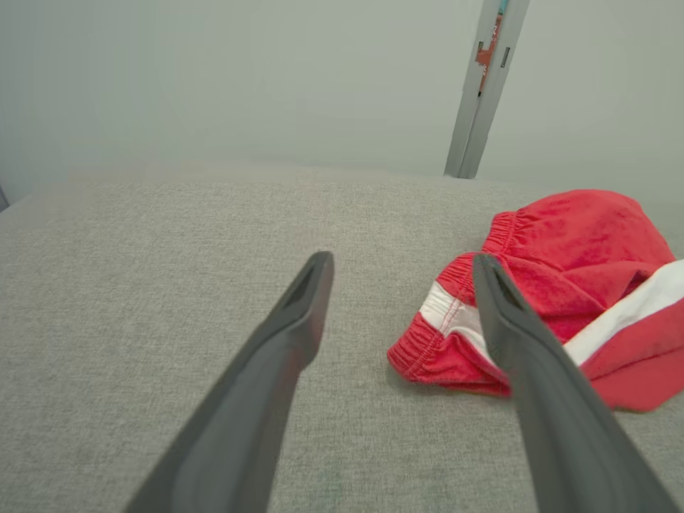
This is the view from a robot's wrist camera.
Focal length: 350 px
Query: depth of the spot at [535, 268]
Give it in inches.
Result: approx. 8.0 inches
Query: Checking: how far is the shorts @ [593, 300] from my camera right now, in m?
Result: approx. 0.188 meters
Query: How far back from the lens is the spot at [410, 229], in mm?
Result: approx. 318 millimeters
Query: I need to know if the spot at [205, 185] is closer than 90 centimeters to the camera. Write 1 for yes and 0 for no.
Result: 1
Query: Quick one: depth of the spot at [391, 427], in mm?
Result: approx. 182 millimeters
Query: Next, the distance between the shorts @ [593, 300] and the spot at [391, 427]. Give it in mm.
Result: approx. 137 millimeters
